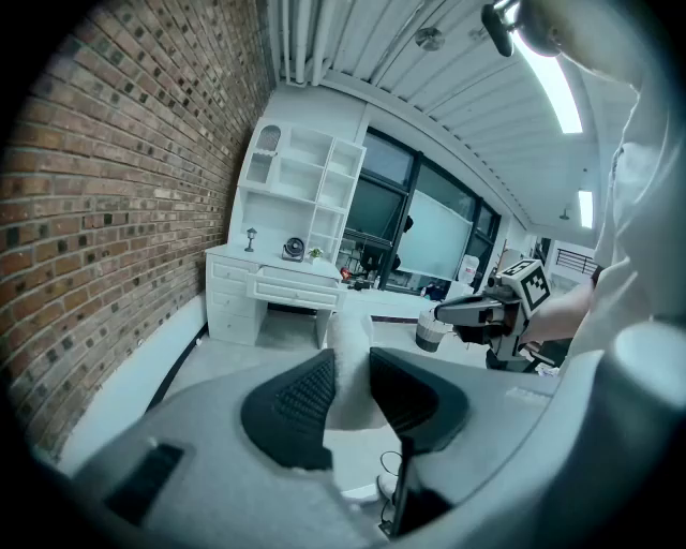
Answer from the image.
* **point 279,174 depth beyond point 371,359:** 120 centimetres
* **point 431,343 z-depth:** 180 centimetres
* **depth reading for point 393,156:** 195 centimetres
* **point 392,177 distance to camera:** 205 centimetres
* **distance from camera to point 398,188:** 203 centimetres
* **point 419,281 distance from lens:** 274 centimetres
